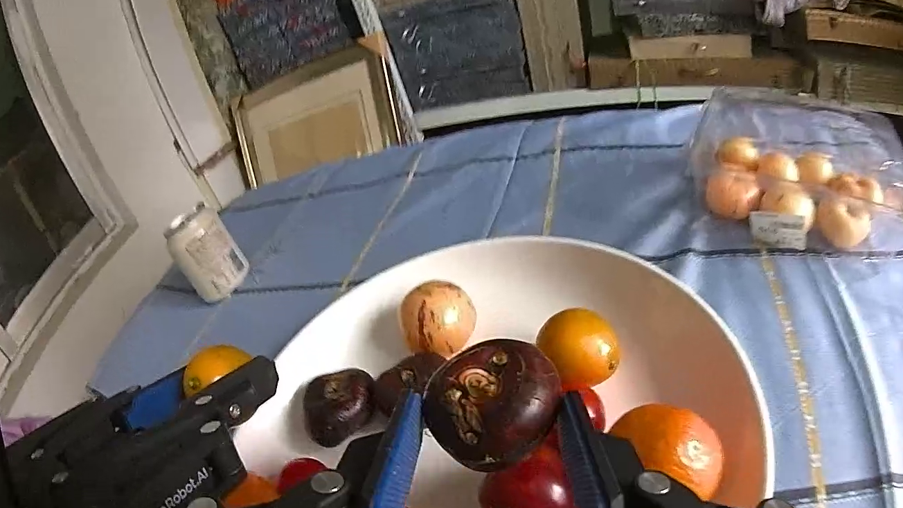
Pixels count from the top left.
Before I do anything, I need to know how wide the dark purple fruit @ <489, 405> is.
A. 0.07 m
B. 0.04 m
B. 0.04 m
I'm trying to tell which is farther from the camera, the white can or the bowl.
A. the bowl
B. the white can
B. the white can
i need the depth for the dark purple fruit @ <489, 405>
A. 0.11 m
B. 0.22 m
A. 0.11 m
